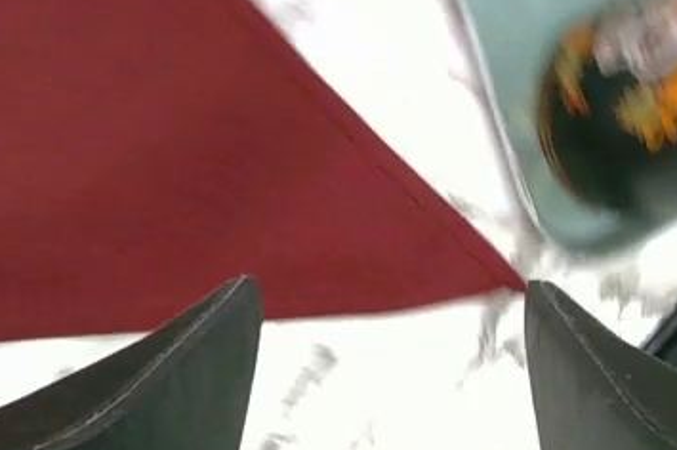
The napkin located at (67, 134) sits 6.3in from the gripper's fingertips.
